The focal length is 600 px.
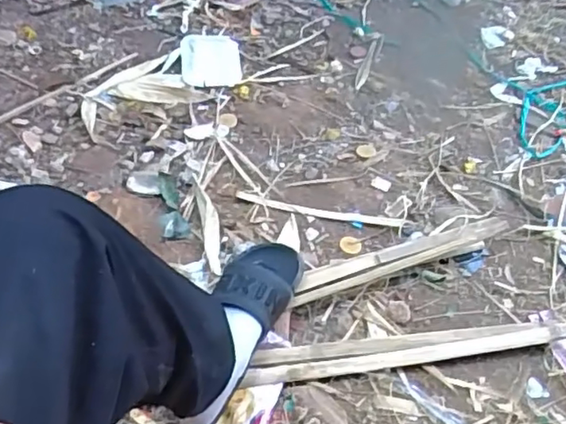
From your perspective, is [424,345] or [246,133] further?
[246,133]

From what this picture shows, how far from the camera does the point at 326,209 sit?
3.510 feet

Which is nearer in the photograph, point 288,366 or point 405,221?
point 288,366

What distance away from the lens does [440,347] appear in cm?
88.4

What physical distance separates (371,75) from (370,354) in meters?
0.658

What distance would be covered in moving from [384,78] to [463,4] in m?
0.346

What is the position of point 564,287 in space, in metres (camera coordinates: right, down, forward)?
(0.467, 0.125, 0.970)

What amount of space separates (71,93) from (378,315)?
764mm

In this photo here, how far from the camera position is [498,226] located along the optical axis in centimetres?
97.1

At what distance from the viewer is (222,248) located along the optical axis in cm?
101.5

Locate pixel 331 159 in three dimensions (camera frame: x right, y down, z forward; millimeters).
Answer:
(94, -100, 1143)

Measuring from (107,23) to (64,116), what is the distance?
308 millimetres

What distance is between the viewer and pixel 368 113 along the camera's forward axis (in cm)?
122.2

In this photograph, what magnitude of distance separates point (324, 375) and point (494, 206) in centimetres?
45.8

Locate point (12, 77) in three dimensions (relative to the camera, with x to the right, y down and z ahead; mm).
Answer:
(-554, -277, 1267)

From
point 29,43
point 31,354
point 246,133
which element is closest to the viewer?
point 31,354

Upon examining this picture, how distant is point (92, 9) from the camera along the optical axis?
140.7 cm

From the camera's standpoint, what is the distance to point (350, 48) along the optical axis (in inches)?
53.11

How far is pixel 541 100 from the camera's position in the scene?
1.249m

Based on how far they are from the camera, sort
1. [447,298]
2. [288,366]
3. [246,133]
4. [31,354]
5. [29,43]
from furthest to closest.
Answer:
[29,43], [246,133], [447,298], [288,366], [31,354]

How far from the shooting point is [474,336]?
0.892m

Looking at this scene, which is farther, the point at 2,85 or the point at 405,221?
the point at 2,85

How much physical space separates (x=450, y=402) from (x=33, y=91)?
3.248 ft
